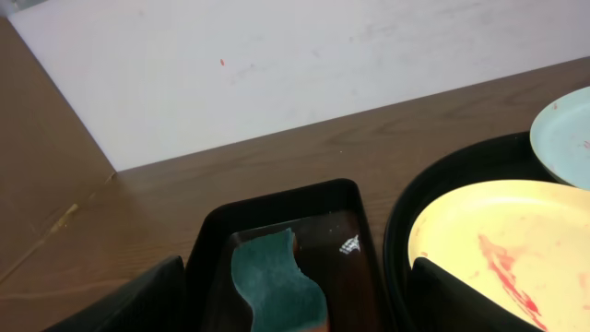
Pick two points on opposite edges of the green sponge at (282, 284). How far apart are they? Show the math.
Real span ≈ 6.0 cm
Opposite edges: (244, 298), (305, 276)
Apparent span = √((305 - 244)² + (298 - 276)²) = 65 px
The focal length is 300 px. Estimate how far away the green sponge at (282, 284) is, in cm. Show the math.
Depth = focal length × real span / apparent span = 300 × 6.0 / 65 = 27.7 cm
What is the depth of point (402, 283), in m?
0.251
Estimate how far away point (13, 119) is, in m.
0.498
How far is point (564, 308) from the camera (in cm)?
21.0
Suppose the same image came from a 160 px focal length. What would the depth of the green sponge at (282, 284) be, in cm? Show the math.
Depth = focal length × real span / apparent span = 160 × 6.0 / 65 = 14.8 cm
